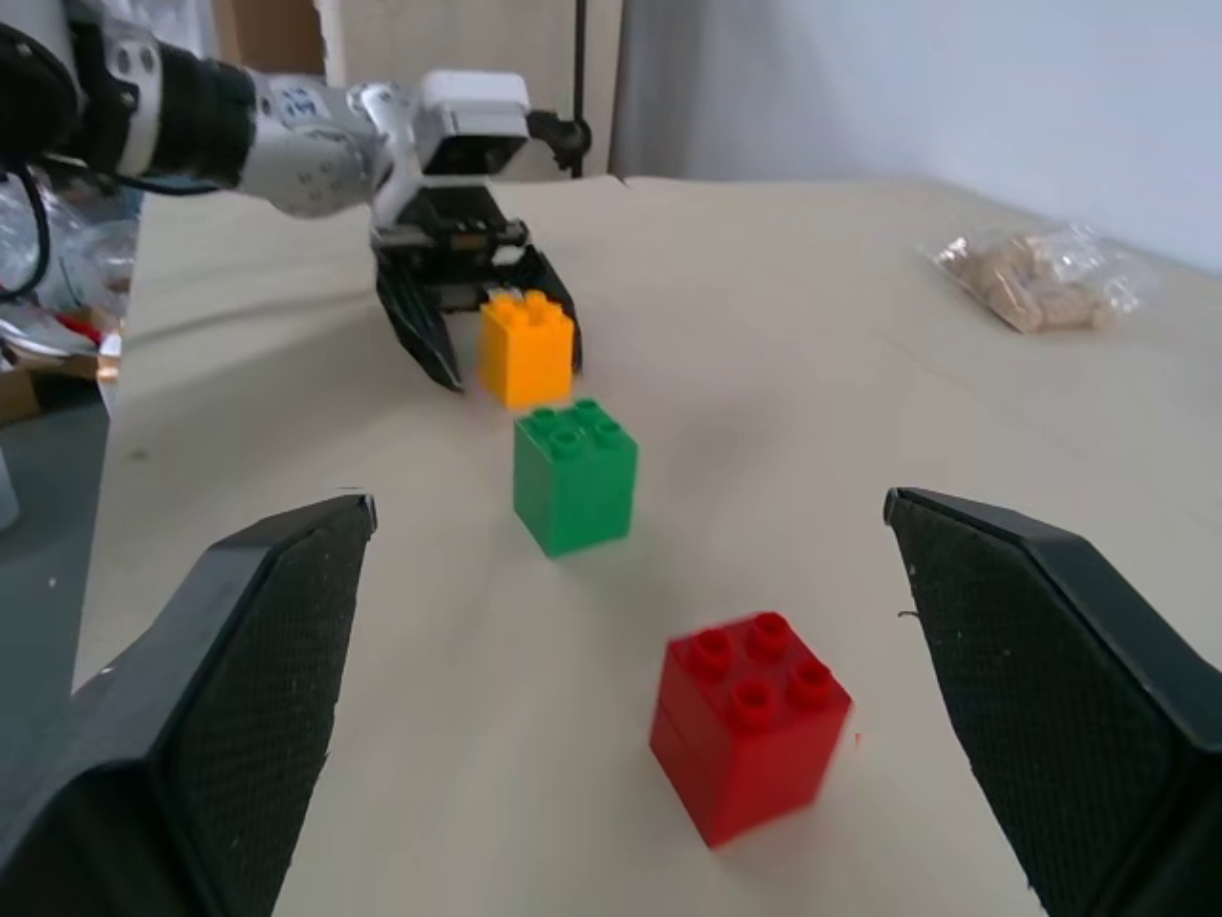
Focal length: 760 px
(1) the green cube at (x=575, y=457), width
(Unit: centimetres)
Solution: From the image, the width of the green cube at (x=575, y=457) is estimated at 4.2 centimetres.
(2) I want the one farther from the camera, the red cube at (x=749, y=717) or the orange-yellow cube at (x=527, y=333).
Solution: As for the red cube at (x=749, y=717) and the orange-yellow cube at (x=527, y=333), the farther away is the orange-yellow cube.
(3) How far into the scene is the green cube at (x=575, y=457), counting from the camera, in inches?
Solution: The green cube at (x=575, y=457) sits 9.5 inches from the camera.
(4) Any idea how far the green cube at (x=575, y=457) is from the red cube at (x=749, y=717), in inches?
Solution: The actual distance between the green cube at (x=575, y=457) and the red cube at (x=749, y=717) is close to 4.3 inches.
